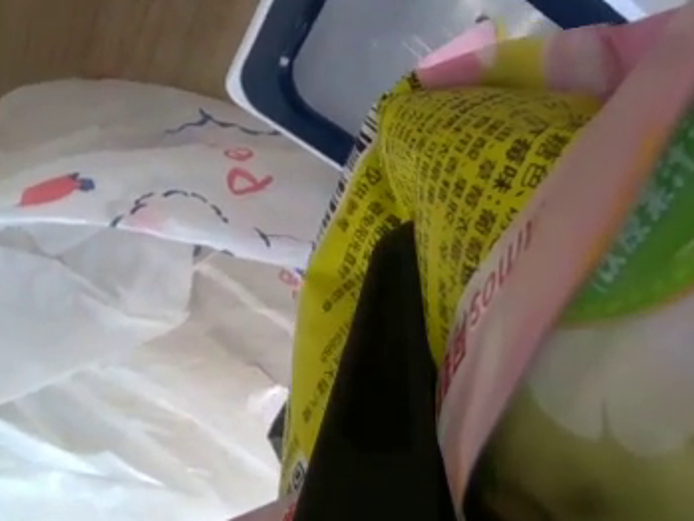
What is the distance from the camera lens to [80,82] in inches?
12.23

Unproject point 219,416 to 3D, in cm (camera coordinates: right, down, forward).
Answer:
(-7.7, 9.5, 40.1)

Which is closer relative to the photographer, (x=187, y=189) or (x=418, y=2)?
(x=418, y=2)

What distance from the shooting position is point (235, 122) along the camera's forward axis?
0.28 metres

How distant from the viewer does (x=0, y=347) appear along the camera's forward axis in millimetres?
335

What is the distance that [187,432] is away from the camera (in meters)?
0.39

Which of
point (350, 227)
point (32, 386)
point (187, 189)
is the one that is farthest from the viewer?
point (32, 386)

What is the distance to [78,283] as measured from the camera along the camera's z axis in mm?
357

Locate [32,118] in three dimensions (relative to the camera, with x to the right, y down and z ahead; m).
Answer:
(-0.144, -0.066, 0.311)

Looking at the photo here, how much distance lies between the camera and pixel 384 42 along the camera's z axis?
167mm

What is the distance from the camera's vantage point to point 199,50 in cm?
27.7

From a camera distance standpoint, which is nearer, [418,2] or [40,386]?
[418,2]

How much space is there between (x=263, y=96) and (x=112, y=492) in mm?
216

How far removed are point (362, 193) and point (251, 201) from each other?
0.387 ft

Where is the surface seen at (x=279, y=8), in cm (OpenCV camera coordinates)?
(-1.7, -6.4, 17.0)

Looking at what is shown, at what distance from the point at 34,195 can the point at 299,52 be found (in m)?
0.12

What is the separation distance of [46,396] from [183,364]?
0.248 feet

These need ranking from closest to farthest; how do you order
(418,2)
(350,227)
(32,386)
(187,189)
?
(350,227) < (418,2) < (187,189) < (32,386)

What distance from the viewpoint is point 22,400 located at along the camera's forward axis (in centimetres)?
34.4

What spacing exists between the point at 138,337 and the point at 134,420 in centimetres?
4.8

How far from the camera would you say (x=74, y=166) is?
25.5cm

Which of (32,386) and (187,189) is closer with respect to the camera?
(187,189)

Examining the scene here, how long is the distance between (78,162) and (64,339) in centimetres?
13.3
